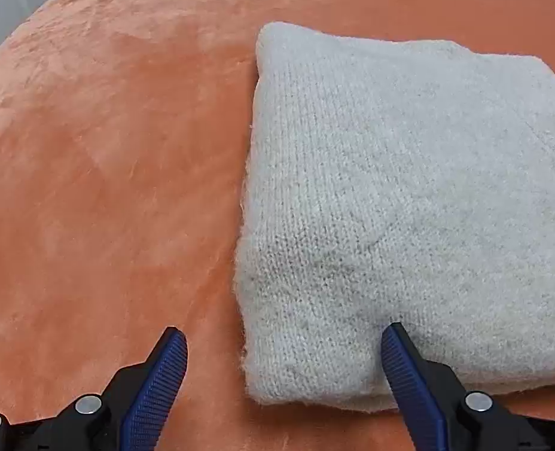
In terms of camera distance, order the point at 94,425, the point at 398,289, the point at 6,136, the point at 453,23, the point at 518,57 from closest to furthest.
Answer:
the point at 94,425 → the point at 398,289 → the point at 518,57 → the point at 6,136 → the point at 453,23

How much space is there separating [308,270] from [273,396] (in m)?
0.048

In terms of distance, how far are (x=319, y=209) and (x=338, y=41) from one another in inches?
6.15

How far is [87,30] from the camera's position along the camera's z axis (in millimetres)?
370

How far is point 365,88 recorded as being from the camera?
188 mm

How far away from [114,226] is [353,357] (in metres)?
0.164

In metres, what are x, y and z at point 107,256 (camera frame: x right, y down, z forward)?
(-0.100, 0.018, 0.201)

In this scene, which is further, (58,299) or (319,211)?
(58,299)

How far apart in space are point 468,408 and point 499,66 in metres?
0.254

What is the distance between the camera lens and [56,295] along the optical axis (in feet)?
0.612

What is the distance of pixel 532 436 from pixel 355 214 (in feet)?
0.323

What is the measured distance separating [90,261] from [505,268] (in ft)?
0.715

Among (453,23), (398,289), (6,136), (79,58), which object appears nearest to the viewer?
(398,289)

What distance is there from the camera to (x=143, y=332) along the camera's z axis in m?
0.177

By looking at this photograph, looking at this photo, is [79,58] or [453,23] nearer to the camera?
[79,58]

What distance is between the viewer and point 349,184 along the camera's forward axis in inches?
5.75

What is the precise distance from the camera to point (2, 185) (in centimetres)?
23.4

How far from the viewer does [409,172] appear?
0.151 metres

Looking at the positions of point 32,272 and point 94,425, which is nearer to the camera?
point 94,425

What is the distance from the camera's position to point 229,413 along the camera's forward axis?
156 mm

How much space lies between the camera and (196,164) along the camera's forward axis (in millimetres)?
239

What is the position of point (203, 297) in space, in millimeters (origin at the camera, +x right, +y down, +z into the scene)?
(-39, 38, 188)

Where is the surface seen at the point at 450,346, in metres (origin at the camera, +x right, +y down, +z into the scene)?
(0.064, 0.045, 0.121)
